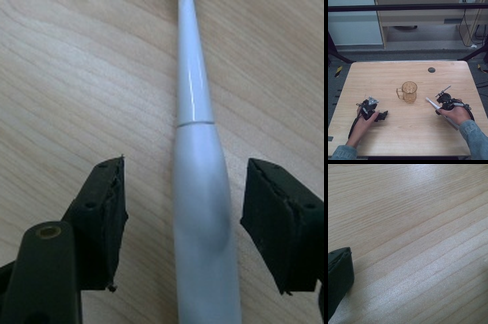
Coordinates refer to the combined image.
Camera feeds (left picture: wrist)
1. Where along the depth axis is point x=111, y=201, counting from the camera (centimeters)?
about 7.7 centimeters
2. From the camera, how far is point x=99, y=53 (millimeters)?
about 138 millimeters
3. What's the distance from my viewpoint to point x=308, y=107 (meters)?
about 0.137 meters
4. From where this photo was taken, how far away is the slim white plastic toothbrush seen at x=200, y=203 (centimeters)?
about 9.4 centimeters
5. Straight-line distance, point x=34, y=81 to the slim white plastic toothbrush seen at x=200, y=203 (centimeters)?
about 9.8 centimeters
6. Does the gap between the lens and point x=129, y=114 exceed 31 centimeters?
no
